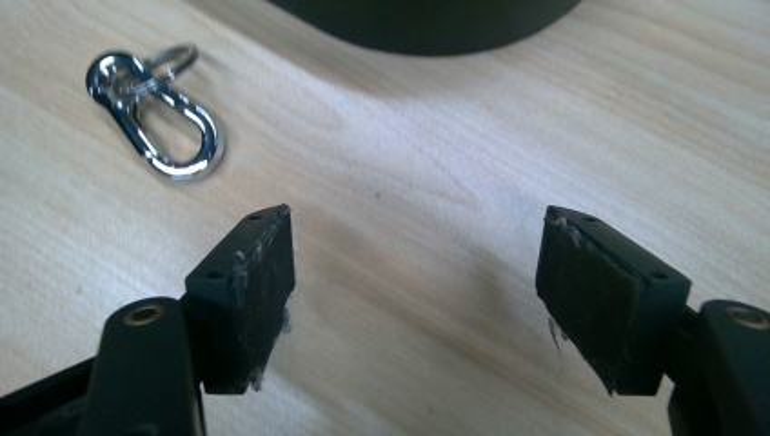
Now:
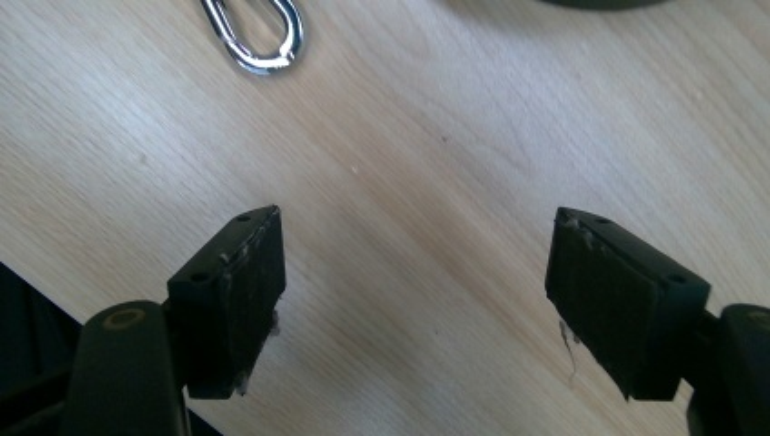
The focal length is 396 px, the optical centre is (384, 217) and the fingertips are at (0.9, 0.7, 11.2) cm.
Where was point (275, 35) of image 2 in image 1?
[195, 144]
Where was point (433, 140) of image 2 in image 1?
[366, 199]
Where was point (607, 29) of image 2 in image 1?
[501, 63]
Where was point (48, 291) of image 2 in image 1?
out of view
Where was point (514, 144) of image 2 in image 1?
[449, 181]
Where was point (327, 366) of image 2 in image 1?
out of view
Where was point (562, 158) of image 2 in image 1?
[502, 183]
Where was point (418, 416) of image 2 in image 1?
out of view
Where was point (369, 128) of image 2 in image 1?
[300, 203]
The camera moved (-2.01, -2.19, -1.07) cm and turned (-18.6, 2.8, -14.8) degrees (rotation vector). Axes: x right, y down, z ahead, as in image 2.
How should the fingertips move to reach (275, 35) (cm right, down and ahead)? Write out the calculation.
Same point in image 1: (195, 144)
Lens distortion: small
With the camera's turn undone = (195, 144) rotated by (18.6, -2.8, 14.8) degrees = (188, -66)
Parallax in y = -66 − 35 = -101 px
Pixels from centre = -66 − 217 = -283 px
Depth = (focal length × move down − pixels from centre × move ahead) / parallax = (396 × (-2.19) − (-283) × (-1.07)) / (-101) = (-867.24 − 302.81) / (-101) = -1170.05 / (-101) = 11.6 cm
Right of the camera = (x − centre x) × depth / focal length = (275 − 384) × 11.6 / 396 = -3.2 cm
Down from the camera = (y − centre y) × depth / focal length = (35 − 217) × 11.6 / 396 = -5.3 cm
Offset = (right, down, depth) − fingertips = (-3.2, -5.3, 11.6) − (0.9, 0.7, 11.2) = (-4.1, -6.0, 0.4) cm
If I closed now, would that point be between the fingertips? no
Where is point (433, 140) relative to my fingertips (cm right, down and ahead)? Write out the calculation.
Same point in image 1: (366, 199)
Lens distortion: small
With the camera's turn undone = (366, 199) rotated by (18.6, -2.8, 14.8) degrees = (368, 57)
Parallax in y = 57 − 140 = -83 px
Pixels from centre = 57 − 217 = -160 px
Depth = (focal length × move down − pixels from centre × move ahead) / parallax = (396 × (-2.19) − (-160) × (-1.07)) / (-83) = (-867.24 − 171.2) / (-83) = -1038.44 / (-83) = 12.5 cm
Right of the camera = (x − centre x) × depth / focal length = (433 − 384) × 12.5 / 396 = 1.5 cm
Down from the camera = (y − centre y) × depth / focal length = (140 − 217) × 12.5 / 396 = -2.4 cm
Offset = (right, down, depth) − fingertips = (1.5, -2.4, 12.5) − (0.9, 0.7, 11.2) = (0.6, -3.1, 1.3) cm
If I closed now, would that point be between the fingertips? no
